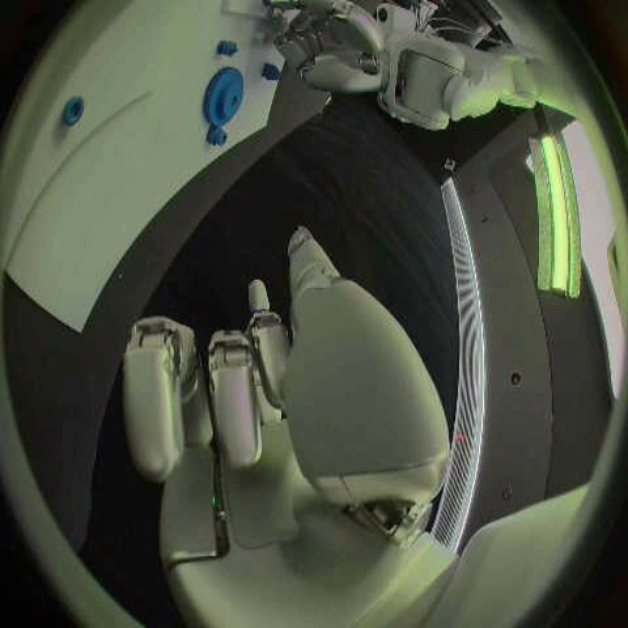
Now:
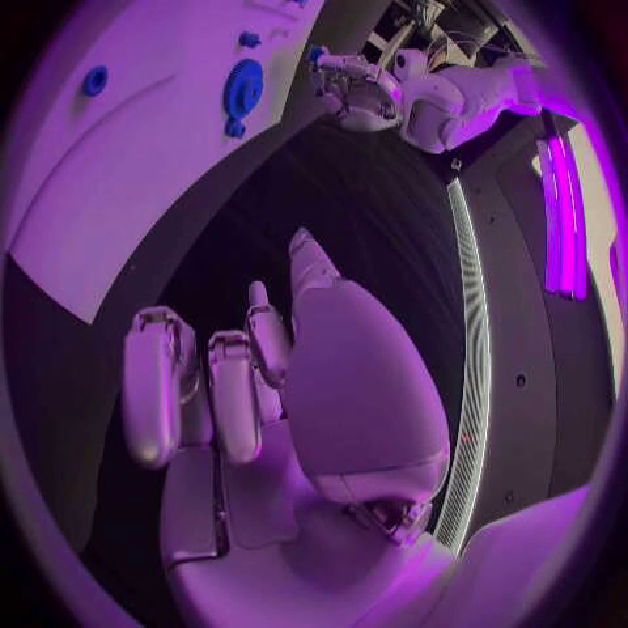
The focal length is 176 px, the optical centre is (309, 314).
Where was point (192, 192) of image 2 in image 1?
[177, 200]
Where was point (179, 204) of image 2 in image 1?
[164, 212]
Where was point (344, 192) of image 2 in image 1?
[335, 194]
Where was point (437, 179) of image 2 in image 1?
[430, 179]
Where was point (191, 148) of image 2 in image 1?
[173, 158]
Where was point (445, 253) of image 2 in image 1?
[438, 252]
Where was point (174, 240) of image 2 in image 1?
[160, 246]
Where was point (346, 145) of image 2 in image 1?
[337, 147]
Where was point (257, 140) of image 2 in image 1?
[241, 146]
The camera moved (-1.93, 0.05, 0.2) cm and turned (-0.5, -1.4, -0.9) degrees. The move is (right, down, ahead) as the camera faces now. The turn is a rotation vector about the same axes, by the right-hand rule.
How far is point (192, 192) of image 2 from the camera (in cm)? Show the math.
In image 1: (177, 200)
Lens distortion: too large to triangulate
Depth ≈ 18.5 cm
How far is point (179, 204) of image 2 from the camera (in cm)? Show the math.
In image 1: (164, 212)
Lens distortion: too large to triangulate
Depth ≈ 17.2 cm
